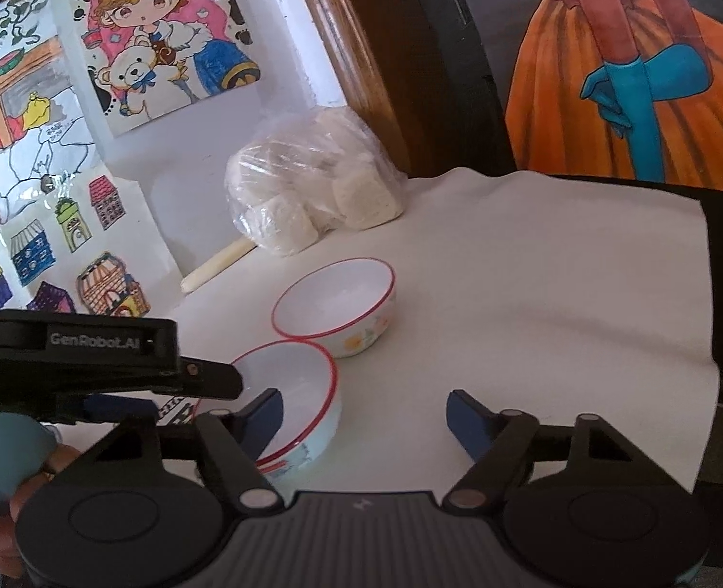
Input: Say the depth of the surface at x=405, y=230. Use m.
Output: The camera is 0.383 m from the surface at x=405, y=230.
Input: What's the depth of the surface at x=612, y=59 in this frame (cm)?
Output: Depth: 38.5 cm.
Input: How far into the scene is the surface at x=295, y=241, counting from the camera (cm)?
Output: I'd say 42.9 cm.
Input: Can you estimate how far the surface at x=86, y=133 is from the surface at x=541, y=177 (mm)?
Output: Best guess: 570 mm.
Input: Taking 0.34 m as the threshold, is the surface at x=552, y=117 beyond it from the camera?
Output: Yes.
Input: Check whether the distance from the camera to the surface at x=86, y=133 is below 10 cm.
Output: No.
